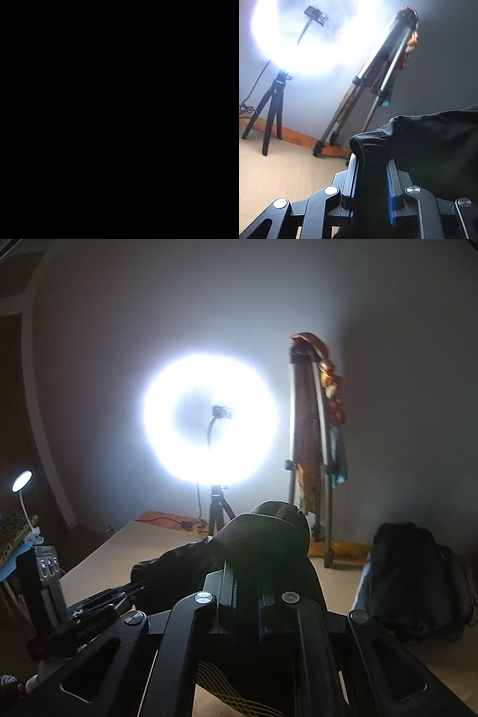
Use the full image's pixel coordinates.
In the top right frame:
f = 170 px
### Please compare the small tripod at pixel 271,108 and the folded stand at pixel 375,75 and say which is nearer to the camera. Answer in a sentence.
Looking at the small tripod at pixel 271,108 and the folded stand at pixel 375,75, what sits nearer the lens is the small tripod.

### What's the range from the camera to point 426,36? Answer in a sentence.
Measured from the camera, point 426,36 is 0.490 metres away.

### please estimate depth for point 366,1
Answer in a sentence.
Seen from the camera, point 366,1 lies at a depth of 0.386 metres.

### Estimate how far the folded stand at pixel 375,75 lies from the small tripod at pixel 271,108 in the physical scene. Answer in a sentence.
The straight-line distance between the small tripod at pixel 271,108 and the folded stand at pixel 375,75 is 0.281 metres.

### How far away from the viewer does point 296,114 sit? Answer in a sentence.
In camera coordinates, point 296,114 has a depth of 0.509 metres.

